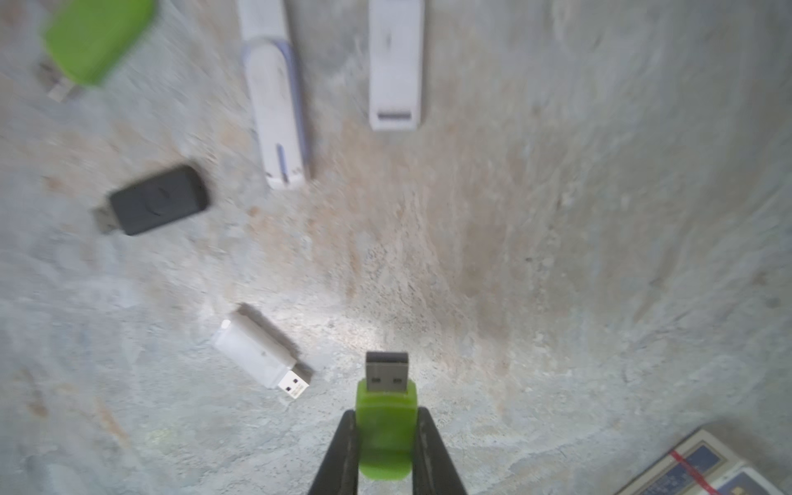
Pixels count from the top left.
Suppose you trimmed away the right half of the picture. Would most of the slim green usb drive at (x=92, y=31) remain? Yes.
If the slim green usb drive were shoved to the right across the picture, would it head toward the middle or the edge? The middle.
